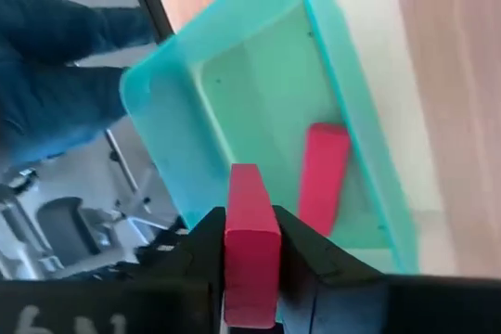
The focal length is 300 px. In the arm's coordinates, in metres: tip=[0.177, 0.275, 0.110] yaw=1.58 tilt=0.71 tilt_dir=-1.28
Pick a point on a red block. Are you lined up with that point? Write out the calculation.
Red block: at (250, 243)
Where the gripper would land if it went straight down: (342, 133)
Offset right in the image: about 0.017 m, after correcting for the viewing angle (in raw pixels, the point is left of the landing spot)
Offset up in the image: about 0.018 m, after correcting for the viewing angle (in raw pixels, the point is below the landing spot)
Image right, in the arm's axes = (cos(yaw), sin(yaw)) = (cos(1.58), sin(1.58)) = (-0.009, 1.000)
Image up, in the arm's axes = (-sin(yaw), cos(yaw)) = (-1.000, -0.009)
Move = offset right * image right + offset up * image up = 0.017 * (-0.009, 1.000) + 0.018 * (-1.000, -0.009) = (-0.018, 0.017) m
Target = tip + move = (0.177, 0.275) + (-0.018, 0.017) = (0.159, 0.292) m
Distance to move = sqrt((-0.018)^2 + 0.017^2) = 0.025 m
Lined up (within 0.02 m)? 0.025 >= 0.02, so no
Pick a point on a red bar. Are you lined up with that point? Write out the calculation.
Red bar: at (325, 186)
Where the gripper would land if it went straight down: (342, 133)
Offset right in the image: about -0.001 m
Offset up in the image: about -0.035 m
Image right, in the arm's axes = (cos(yaw), sin(yaw)) = (cos(1.58), sin(1.58)) = (-0.009, 1.000)
Image up, in the arm's axes = (-sin(yaw), cos(yaw)) = (-1.000, -0.009)
Move = offset right * image right + offset up * image up = -0.001 * (-0.009, 1.000) + (-0.035) * (-1.000, -0.009) = (0.035, -0.001) m
Target = tip + move = (0.177, 0.275) + (0.035, -0.001) = (0.212, 0.274) m
Distance to move = sqrt(0.035^2 + (-0.001)^2) = 0.035 m
Lined up (within 0.02 m)? 0.035 >= 0.02, so no
